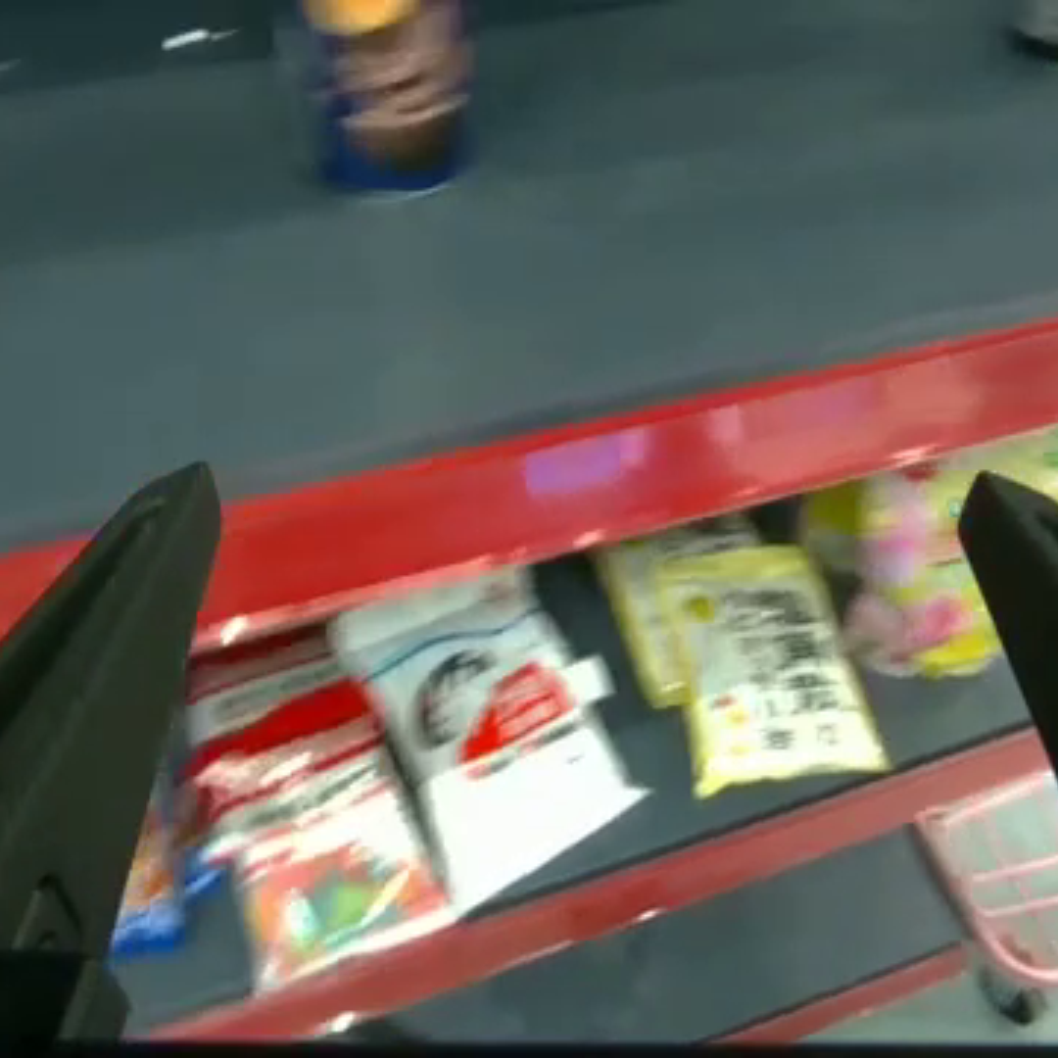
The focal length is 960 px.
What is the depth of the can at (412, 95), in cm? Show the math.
Real span ≈ 5.6 cm
Endpoints: (318, 95), (465, 95)
Apparent span = 465 - 318 = 147 px
Distance = focal length * real span / apparent span = 960 * 5.6 / 147 = 36.6 cm
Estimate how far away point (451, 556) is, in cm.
29.6
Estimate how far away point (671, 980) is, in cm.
96.0
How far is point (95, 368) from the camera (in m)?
0.312
